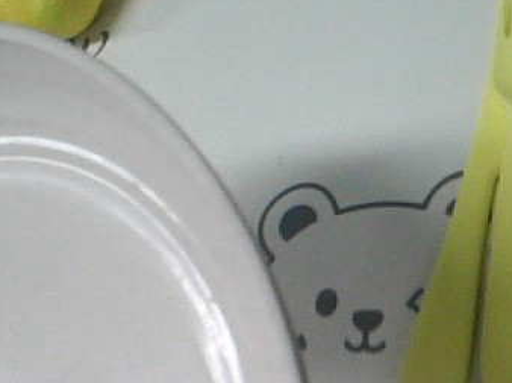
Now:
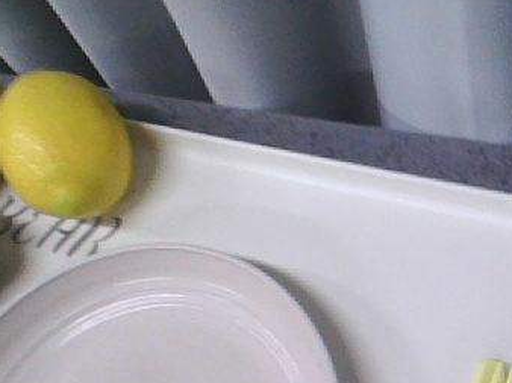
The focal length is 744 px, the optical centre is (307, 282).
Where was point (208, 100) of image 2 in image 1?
out of view
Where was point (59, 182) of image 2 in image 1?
out of view
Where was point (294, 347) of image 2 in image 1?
[309, 65]
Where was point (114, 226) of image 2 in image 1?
[103, 40]
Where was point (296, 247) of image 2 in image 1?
out of view
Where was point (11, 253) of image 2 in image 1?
hidden
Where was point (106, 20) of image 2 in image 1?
out of view
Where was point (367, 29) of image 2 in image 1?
out of view
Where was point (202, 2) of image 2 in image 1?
out of view
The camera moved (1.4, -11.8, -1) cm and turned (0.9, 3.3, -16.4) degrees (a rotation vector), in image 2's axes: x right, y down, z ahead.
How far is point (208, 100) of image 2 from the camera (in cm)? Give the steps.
Same point in image 1: out of view, so can't triangulate
Depth by eye ≈ 45.7 cm
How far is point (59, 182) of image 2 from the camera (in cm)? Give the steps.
Same point in image 1: out of view, so can't triangulate
Depth by eye ≈ 35.6 cm
